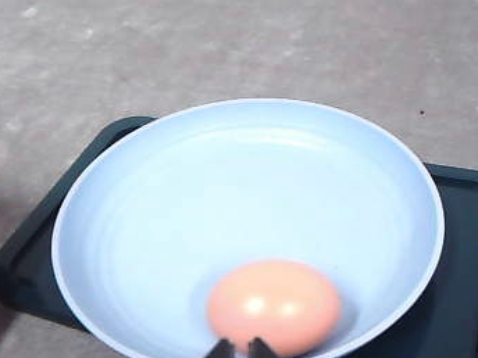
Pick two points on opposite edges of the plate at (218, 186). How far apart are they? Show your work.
Actual size ≈ 19.5 cm
Edges: (53, 238), (442, 233)
Size in the image = √((442 − 53)² + (238 − 233)²) = 389 px
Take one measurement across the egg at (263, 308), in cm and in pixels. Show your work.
Actual size ≈ 5.8 cm
Edges: (207, 308), (339, 308)
Size in the image = 339 − 207 = 132 px
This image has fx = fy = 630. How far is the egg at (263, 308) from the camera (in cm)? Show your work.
Distance from the camera = focal length × actual size ÷ size in the image = 630 × 5.8 ÷ 132 = 27.7 cm
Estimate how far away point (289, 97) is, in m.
0.45
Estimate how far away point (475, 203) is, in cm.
35.2
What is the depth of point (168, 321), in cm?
30.9
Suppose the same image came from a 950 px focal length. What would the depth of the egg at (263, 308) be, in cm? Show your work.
Distance from the camera = focal length × actual size ÷ size in the image = 950 × 5.8 ÷ 132 = 41.7 cm
